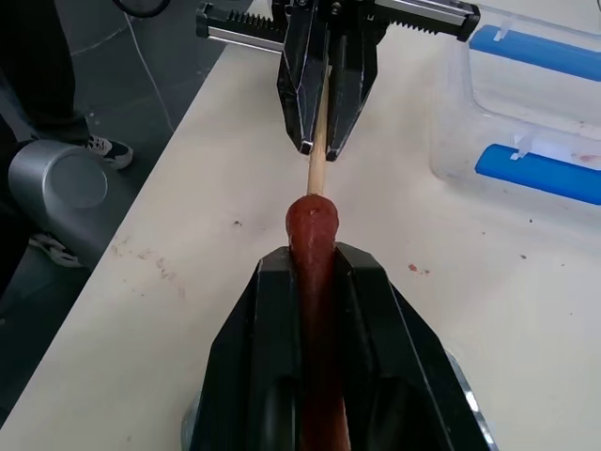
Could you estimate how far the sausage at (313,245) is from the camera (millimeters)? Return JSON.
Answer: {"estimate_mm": 87}
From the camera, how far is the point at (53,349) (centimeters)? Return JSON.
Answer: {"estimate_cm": 16.8}
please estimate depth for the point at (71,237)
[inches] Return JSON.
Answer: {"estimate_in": 14.2}
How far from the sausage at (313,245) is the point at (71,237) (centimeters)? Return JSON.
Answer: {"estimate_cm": 35.4}
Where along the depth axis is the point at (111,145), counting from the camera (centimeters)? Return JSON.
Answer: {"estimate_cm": 108.0}
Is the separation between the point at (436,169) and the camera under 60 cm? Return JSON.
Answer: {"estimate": true}
